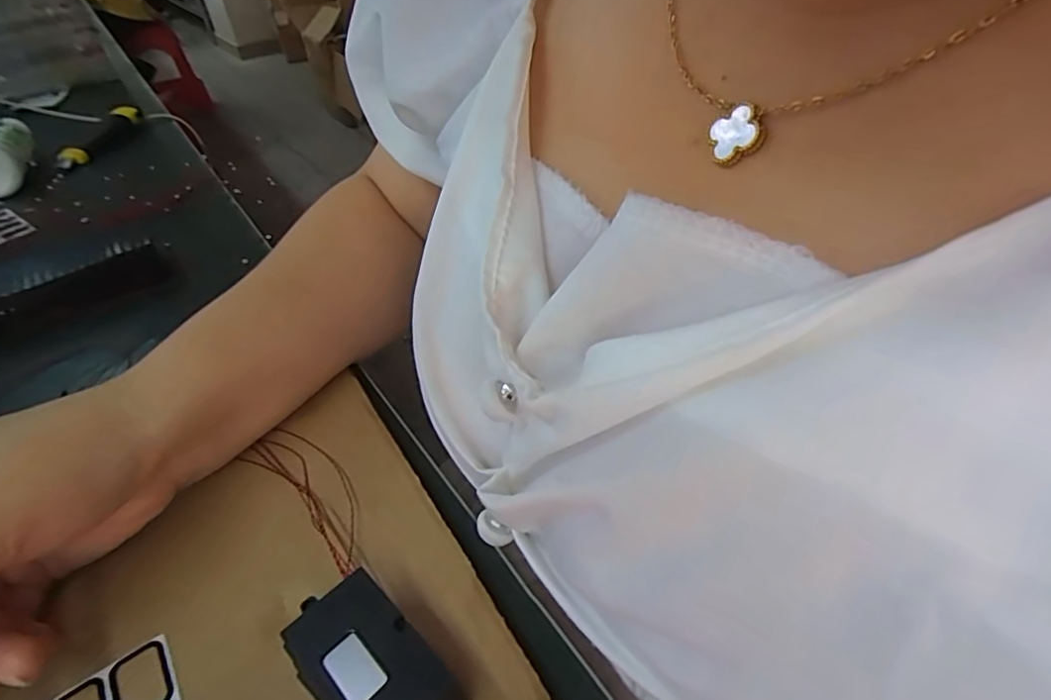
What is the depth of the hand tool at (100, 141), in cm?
66.5
